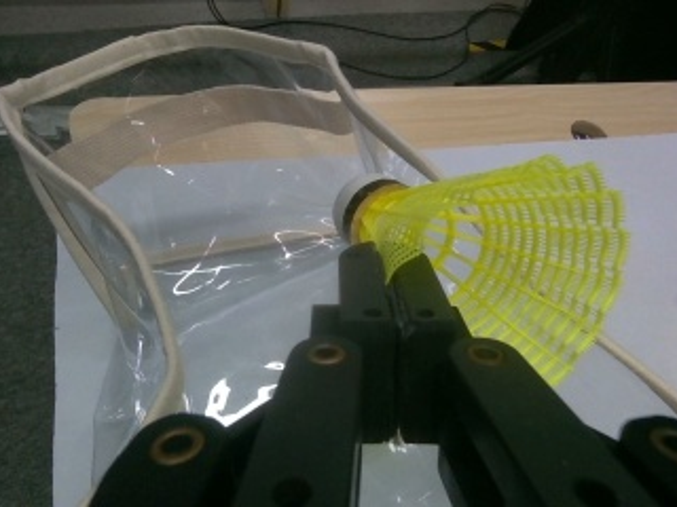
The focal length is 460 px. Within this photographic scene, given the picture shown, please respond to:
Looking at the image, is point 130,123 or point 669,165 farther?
point 669,165

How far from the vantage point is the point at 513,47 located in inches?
62.23

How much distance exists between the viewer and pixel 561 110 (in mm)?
552

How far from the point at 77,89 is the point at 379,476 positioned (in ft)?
0.94

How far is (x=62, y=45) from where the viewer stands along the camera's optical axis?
4.290 ft

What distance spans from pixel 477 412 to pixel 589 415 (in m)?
0.35

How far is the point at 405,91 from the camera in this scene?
509mm

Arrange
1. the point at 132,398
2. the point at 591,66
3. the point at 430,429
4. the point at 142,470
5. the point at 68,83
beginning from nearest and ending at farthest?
the point at 142,470, the point at 430,429, the point at 68,83, the point at 132,398, the point at 591,66

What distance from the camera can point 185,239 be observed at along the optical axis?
349mm

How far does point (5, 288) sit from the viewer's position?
0.97 meters

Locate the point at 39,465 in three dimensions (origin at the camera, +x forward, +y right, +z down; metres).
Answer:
(0.838, -0.554, 0.394)

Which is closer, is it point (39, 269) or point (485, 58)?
point (39, 269)

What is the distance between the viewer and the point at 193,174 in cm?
37.9

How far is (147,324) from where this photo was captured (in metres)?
0.30

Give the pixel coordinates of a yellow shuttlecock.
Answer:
[508,243]

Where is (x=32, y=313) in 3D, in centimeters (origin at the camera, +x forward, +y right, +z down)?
(95.5, -64.4, 12.7)

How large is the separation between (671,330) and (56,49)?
61.52 inches

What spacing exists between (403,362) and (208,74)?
235 millimetres
